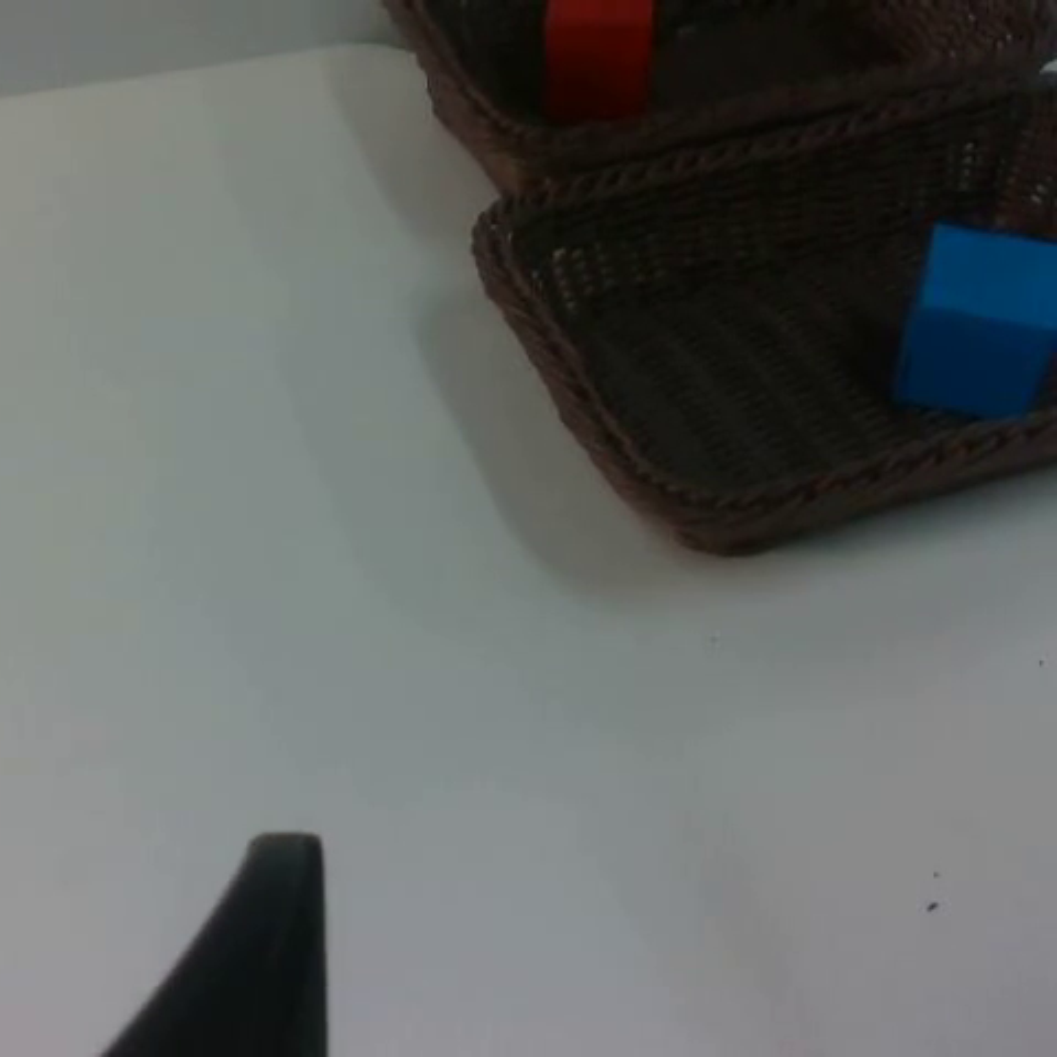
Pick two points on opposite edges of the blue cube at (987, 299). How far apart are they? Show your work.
Physical size ≈ 6.8 cm
Opposite edges: (967, 412), (999, 234)
Size in the image = √((999 - 967)² + (412 - 234)²) = 181 px
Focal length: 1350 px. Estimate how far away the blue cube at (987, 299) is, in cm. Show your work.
Distance = focal length × physical size / size in the image = 1350 × 6.8 / 181 = 50.7 cm
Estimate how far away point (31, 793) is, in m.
0.456
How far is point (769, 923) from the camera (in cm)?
41.7
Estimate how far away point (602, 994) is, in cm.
40.4
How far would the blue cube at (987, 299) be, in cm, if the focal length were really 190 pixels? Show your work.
Distance = focal length × physical size / size in the image = 190 × 6.8 / 181 = 7.1 cm
